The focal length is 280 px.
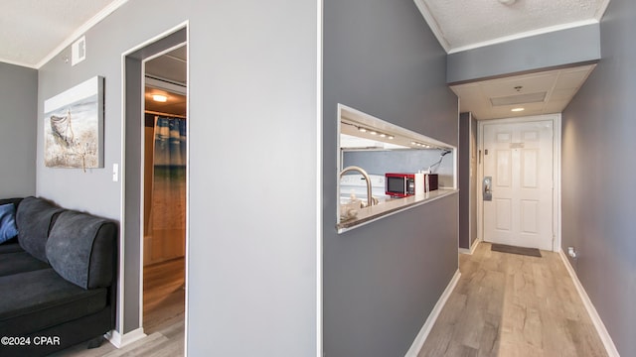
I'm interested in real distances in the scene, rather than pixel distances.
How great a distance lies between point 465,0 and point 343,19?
1.33 m

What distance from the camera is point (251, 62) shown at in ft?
3.92

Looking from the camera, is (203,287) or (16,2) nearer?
(203,287)

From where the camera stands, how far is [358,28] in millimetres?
1245

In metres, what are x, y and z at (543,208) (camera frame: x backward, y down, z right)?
(-4.50, 0.49, 3.63)

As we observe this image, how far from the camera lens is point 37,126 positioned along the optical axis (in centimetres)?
311

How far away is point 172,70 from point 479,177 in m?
4.91

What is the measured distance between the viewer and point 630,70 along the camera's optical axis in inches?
62.8

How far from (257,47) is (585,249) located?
3554mm

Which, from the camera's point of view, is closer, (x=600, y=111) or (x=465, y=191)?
(x=600, y=111)

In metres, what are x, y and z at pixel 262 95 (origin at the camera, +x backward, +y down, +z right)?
(-1.16, -0.34, -0.23)

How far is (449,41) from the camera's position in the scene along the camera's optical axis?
102 inches

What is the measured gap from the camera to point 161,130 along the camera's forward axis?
3670mm

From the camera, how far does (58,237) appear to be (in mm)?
2043

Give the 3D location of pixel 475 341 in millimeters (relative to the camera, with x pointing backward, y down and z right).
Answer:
(-2133, 1248, 1202)

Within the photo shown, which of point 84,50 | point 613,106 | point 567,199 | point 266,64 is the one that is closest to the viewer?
point 266,64

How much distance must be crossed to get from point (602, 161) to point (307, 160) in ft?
8.29

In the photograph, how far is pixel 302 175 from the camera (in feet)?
3.42

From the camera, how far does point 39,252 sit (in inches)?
93.4

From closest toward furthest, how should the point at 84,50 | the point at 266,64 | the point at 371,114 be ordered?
1. the point at 266,64
2. the point at 371,114
3. the point at 84,50

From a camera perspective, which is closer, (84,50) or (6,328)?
(6,328)

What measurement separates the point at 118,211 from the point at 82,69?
4.26 feet

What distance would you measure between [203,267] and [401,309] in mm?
1214
